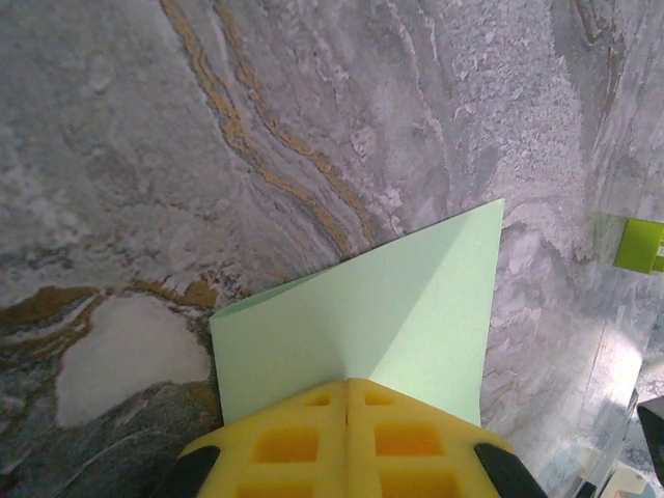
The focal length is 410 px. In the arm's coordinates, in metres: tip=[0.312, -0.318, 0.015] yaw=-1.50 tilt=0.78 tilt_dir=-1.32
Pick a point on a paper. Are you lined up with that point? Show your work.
Paper: at (394, 312)
Going straight down, the gripper lands at: (339, 400)
Error right in the image ~ 0.018 m
Error up in the image ~ 0.017 m
Image right, in the arm's axes = (cos(yaw), sin(yaw)) = (cos(-1.50), sin(-1.50)) = (0.071, -0.997)
Image up, in the arm's axes = (-sin(yaw), cos(yaw)) = (0.997, 0.071)
Move = error right * image right + error up * image up = 0.018 * (0.071, -0.997) + 0.017 * (0.997, 0.071) = (0.018, -0.017) m
New position = tip + move = (0.312, -0.318) + (0.018, -0.017) = (0.330, -0.335) m
Distance to move = sqrt(0.018**2 + (-0.017)**2) = 0.025 m
Lined up (within 0.02 m)? 0.025 >= 0.02, so no
